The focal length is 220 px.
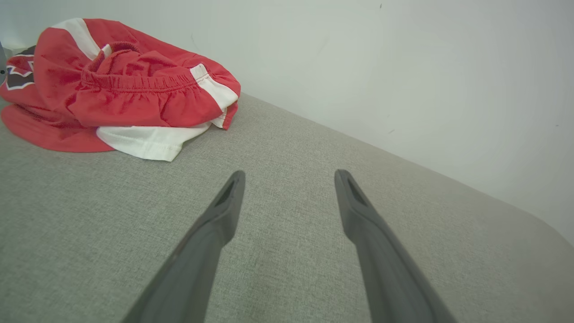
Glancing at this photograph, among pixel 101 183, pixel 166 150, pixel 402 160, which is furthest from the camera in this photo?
pixel 402 160

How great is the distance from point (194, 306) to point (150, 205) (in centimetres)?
16.4

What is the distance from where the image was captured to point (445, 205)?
354 millimetres

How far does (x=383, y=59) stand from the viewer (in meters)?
0.526

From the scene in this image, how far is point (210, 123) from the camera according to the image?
0.301m

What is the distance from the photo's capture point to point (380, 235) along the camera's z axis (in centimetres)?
7.1

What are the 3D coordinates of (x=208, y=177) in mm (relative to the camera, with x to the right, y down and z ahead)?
(-85, 6, 233)

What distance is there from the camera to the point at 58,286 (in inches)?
5.38

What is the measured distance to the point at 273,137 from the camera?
0.333 metres

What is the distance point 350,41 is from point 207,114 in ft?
1.405

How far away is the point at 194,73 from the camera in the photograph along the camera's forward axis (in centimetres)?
26.3

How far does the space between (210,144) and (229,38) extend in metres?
0.419

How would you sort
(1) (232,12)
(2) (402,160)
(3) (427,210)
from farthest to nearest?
1. (1) (232,12)
2. (2) (402,160)
3. (3) (427,210)

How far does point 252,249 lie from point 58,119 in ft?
0.803

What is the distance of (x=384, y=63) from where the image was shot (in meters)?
0.530

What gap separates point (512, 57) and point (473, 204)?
1.244ft

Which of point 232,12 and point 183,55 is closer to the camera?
point 183,55

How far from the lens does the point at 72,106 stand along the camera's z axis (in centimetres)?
20.2

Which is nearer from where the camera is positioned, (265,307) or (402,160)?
(265,307)

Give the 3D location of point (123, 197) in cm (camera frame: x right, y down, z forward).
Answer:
(-14.7, 2.3, 19.0)

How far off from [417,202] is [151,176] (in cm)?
35.4

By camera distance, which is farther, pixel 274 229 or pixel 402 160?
pixel 402 160

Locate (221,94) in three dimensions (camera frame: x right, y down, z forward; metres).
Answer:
(-0.085, -0.099, 0.277)
